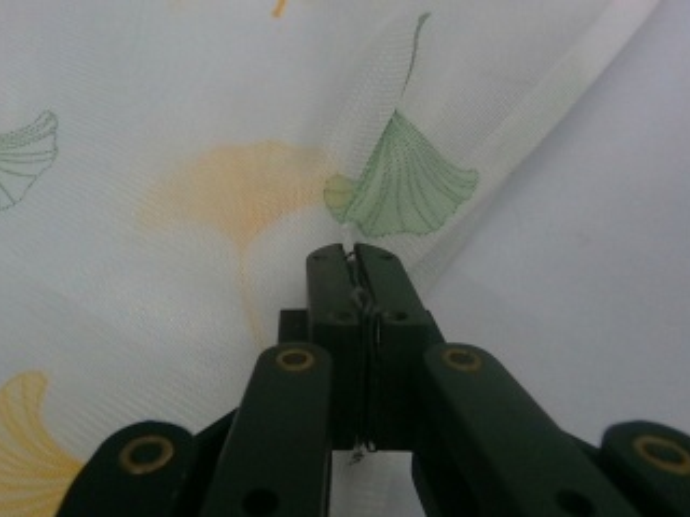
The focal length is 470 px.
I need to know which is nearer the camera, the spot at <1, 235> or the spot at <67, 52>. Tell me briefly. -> That would be the spot at <1, 235>.
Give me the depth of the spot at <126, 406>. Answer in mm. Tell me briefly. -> It's roughly 102 millimeters from the lens.
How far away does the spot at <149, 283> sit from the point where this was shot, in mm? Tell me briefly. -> The spot at <149, 283> sits about 117 millimeters away.
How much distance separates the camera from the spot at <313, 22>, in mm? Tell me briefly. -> About 152 millimeters.
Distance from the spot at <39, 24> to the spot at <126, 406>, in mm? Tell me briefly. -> Roughly 126 millimeters in a straight line.
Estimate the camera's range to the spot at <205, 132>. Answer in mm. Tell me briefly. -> About 136 millimeters from the camera.
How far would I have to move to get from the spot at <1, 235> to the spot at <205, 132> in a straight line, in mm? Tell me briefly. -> Somewhere around 62 millimeters.
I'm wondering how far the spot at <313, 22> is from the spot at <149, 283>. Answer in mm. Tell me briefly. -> Approximately 99 millimeters.
